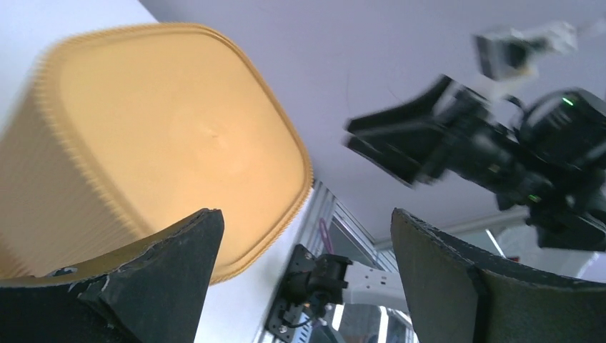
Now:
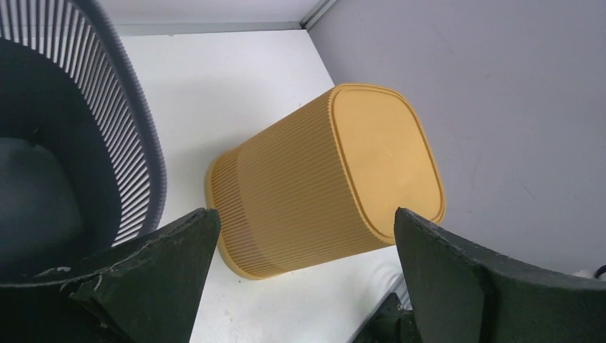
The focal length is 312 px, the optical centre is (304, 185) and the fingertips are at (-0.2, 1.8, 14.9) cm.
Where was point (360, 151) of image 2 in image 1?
[147, 155]
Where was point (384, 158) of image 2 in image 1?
[198, 143]
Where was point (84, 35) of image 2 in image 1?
out of view
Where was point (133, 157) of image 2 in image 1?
out of view
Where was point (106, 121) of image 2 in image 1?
out of view
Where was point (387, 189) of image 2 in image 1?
[213, 189]
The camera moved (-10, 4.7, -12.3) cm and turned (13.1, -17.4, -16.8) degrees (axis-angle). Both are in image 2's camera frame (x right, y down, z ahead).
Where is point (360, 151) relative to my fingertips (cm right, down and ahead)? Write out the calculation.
Same point in image 1: (147, 155)
Lens distortion: small
Corrected for the turn = (147, 155) rotated by (-13.1, 17.4, 16.8) degrees = (256, 199)
Parallax in x = 256 − 360 = -104 px
Pixels from centre = 256 − 304 = -48 px
Depth = (focal length × move right − pixels from centre × move ahead) / parallax = (312 × (-10) − (-48) × (-12.3)) / (-104) = (-3120 − 590.4) / (-104) = -3710.4 / (-104) = 35.7 cm
Right of the camera = (x − centre x) × depth / focal length = (360 − 304) × 35.7 / 312 = 6.4 cm
Down from the camera = (y − centre y) × depth / focal length = (151 − 185) × 35.7 / 312 = -3.9 cm
Offset = (right, down, depth) − fingertips = (6.4, -3.9, 35.7) − (-0.2, 1.8, 14.9) = (6.6, -5.7, 20.8) cm
If I closed now, would that point be between the fingertips? no
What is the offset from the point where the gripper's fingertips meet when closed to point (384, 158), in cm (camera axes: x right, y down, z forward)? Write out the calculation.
Same point in image 1: (198, 143)
Lens distortion: small
Corrected for the turn = (198, 143) rotated by (-13.1, 17.4, 16.8) degrees = (302, 201)
Parallax in x = 302 − 384 = -82 px
Pixels from centre = 302 − 304 = -2 px
Depth = (focal length × move right − pixels from centre × move ahead) / parallax = (312 × (-10) − (-2) × (-12.3)) / (-82) = (-3120 − 24.6) / (-82) = -3144.6 / (-82) = 38.3 cm
Right of the camera = (x − centre x) × depth / focal length = (384 − 304) × 38.3 / 312 = 9.8 cm
Down from the camera = (y − centre y) × depth / focal length = (158 − 185) × 38.3 / 312 = -3.3 cm
Offset = (right, down, depth) − fingertips = (9.8, -3.3, 38.3) − (-0.2, 1.8, 14.9) = (10.0, -5.1, 23.4) cm
If I closed now, would that point be between the fingertips? no
